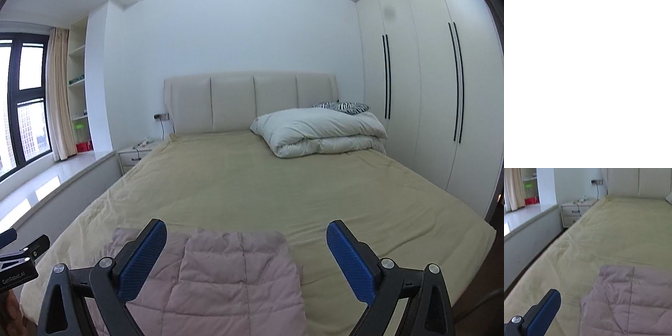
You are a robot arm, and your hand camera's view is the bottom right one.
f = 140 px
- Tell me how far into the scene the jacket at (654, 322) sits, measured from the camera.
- 9.8 in
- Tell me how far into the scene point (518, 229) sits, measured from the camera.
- 52.4 in
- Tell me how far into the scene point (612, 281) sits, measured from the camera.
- 15.2 in
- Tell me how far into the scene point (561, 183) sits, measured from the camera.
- 77.4 in
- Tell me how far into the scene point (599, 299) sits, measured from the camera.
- 13.4 in
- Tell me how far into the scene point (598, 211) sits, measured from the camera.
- 50.4 in
